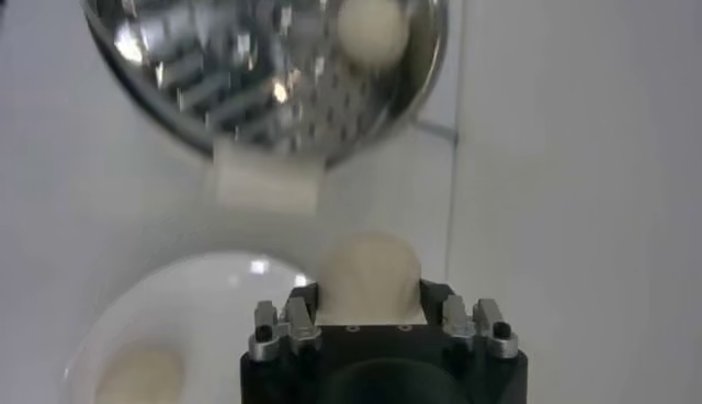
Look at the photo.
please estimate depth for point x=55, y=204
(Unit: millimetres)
I'd say 381 mm.

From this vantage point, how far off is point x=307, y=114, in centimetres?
About 34.6 cm from the camera.

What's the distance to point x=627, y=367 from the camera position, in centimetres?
Looks like 36.2 cm.

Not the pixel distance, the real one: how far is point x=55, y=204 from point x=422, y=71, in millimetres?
It's about 403 mm.

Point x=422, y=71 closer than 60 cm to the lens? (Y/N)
Y

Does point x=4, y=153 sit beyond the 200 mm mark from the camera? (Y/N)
Y

